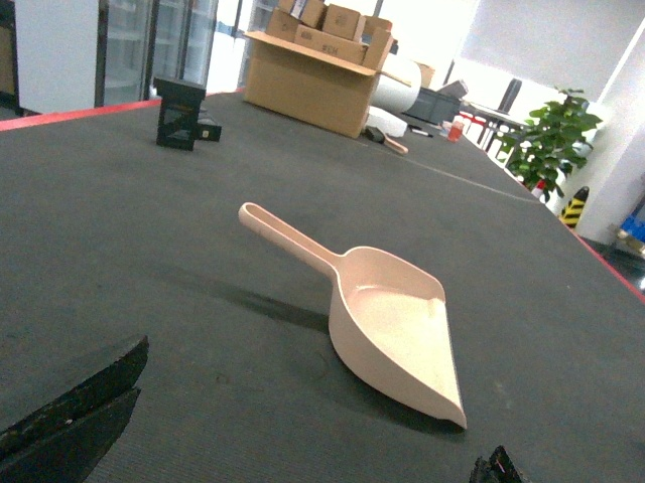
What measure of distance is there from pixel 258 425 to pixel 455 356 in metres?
0.27

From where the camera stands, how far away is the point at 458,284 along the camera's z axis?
2.242ft

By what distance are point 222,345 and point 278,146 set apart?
83.2 centimetres

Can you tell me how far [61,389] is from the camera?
0.07m

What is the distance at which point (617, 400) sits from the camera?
52.2 cm

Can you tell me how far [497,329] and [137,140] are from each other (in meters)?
0.77

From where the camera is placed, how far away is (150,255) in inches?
19.18

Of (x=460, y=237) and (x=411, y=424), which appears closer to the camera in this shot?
(x=411, y=424)

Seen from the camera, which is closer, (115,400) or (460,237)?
(115,400)

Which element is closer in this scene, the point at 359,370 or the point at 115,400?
the point at 115,400

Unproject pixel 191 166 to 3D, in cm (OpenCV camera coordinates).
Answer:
(-27.3, -16.2, 79.3)

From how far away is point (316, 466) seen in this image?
0.30 m

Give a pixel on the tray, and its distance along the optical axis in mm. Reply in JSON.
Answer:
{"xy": [393, 326], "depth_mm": 500}

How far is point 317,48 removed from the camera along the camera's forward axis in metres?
1.42

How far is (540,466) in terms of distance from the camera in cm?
37.7

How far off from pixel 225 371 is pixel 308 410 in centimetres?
8.1

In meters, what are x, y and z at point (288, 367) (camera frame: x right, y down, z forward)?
(-0.042, 0.113, 0.390)

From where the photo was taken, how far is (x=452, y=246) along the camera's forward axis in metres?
0.85
